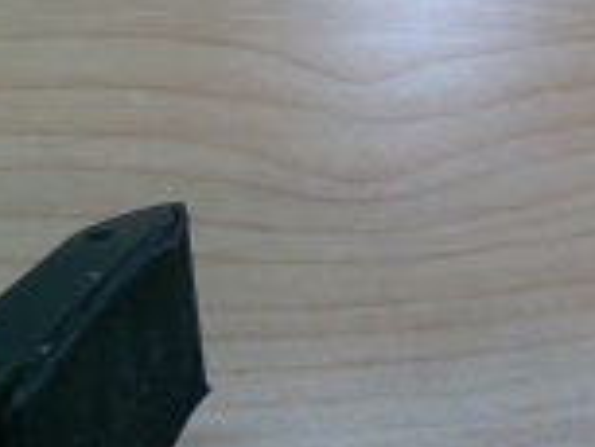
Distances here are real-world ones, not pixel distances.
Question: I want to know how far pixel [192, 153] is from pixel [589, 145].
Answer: 7.2 cm.

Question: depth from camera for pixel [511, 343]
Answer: 12.7 cm.

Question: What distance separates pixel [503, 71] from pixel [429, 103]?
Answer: 1.9 cm.

